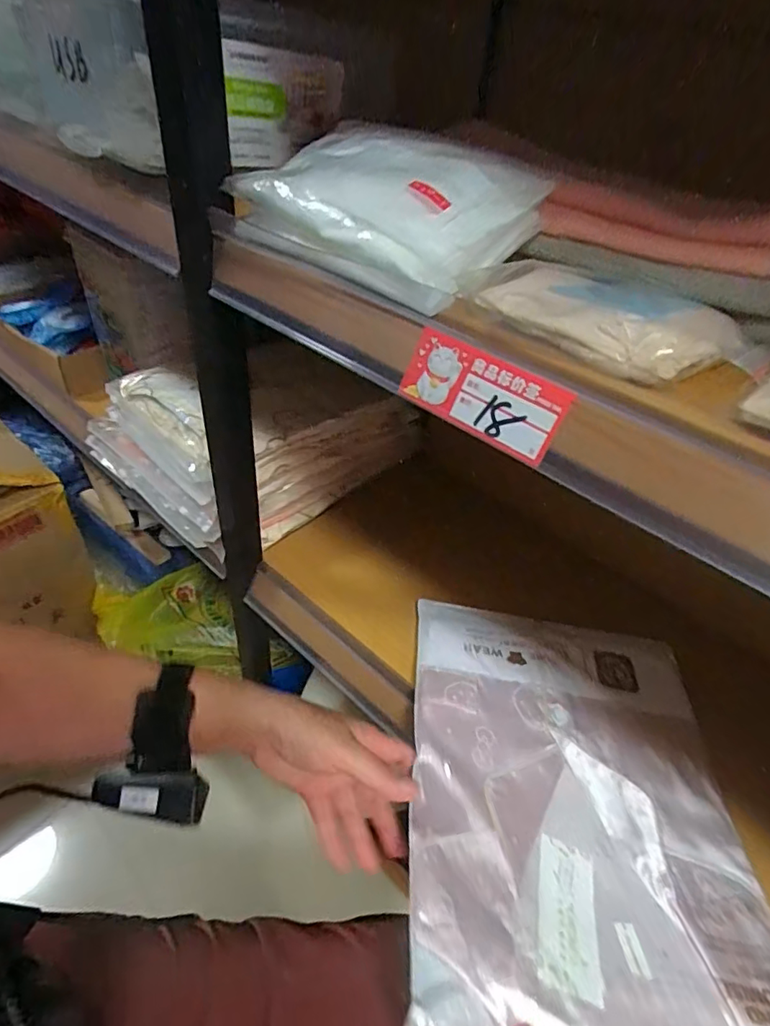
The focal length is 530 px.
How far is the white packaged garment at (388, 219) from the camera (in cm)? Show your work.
Opposite edges: (236, 175), (485, 278)
Actual span ~ 16.5 cm
Apparent span = sqrt((485 - 236)**2 + (278 - 175)**2) = 269 px
Depth = focal length * actual span / apparent span = 530 * 16.5 / 269 = 32.5 cm
